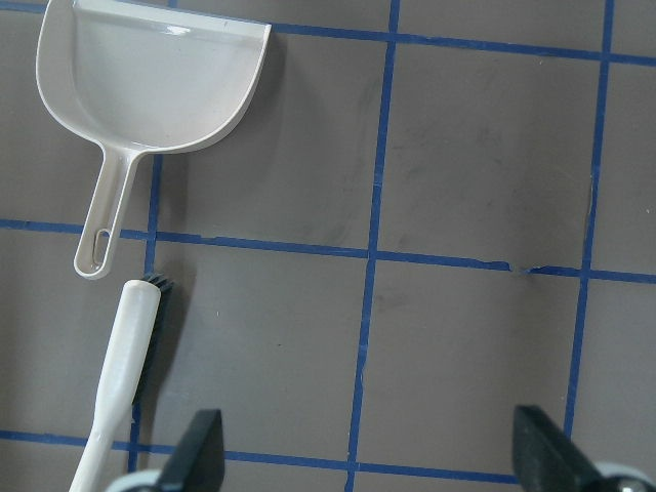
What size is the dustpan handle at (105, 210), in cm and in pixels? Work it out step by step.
True span ≈ 12.7 cm
Endpoints: (88, 278), (122, 151)
Span in pixels = √((122 - 88)² + (278 - 151)²) = 131 px
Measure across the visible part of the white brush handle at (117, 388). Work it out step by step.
True span ≈ 3.6 cm
Endpoints: (98, 384), (134, 393)
Span in pixels = √((134 - 98)² + (393 - 384)²) = 37 px
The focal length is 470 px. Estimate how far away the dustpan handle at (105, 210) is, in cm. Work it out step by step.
Depth = focal length · true span / span in pixels = 470 · 12.7 / 131 = 45.6 cm
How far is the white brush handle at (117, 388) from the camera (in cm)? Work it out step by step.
Depth = focal length · true span / span in pixels = 470 · 3.6 / 37 = 45.7 cm
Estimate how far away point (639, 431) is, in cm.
52.7
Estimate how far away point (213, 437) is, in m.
0.133
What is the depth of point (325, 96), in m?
0.517
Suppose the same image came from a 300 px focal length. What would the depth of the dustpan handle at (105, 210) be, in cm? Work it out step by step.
Depth = focal length · true span / span in pixels = 300 · 12.7 / 131 = 29.1 cm
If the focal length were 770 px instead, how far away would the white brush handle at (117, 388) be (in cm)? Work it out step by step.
Depth = focal length · true span / span in pixels = 770 · 3.6 / 37 = 74.9 cm
